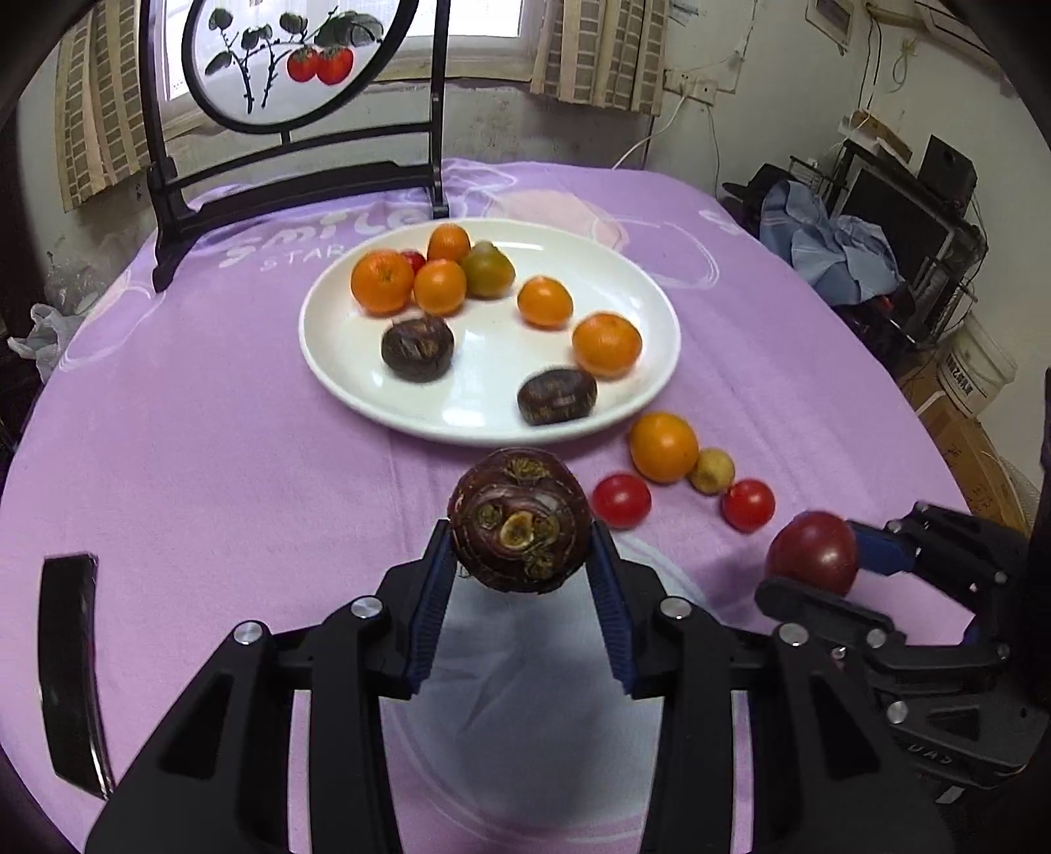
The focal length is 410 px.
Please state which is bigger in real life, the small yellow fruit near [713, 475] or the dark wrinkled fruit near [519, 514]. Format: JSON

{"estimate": "dark wrinkled fruit"}

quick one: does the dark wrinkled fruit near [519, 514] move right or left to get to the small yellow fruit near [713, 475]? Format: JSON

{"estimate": "right"}

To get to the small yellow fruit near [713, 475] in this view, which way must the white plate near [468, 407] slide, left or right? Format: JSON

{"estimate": "right"}

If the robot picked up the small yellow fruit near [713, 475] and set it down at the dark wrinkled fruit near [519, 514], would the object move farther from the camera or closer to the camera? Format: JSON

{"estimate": "closer"}

